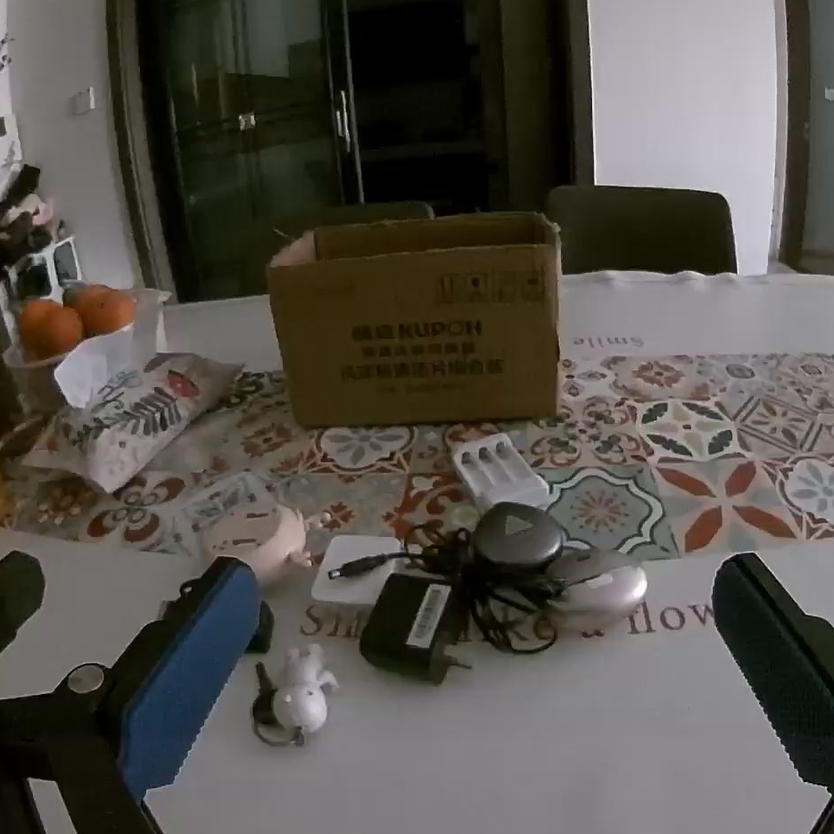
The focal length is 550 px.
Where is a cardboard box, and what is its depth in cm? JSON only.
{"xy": [423, 321], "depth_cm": 41.3}
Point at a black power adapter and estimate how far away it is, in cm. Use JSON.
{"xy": [413, 627], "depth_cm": 25.4}
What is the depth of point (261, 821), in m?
0.182
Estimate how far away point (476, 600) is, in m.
0.286
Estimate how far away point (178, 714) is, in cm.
7.0
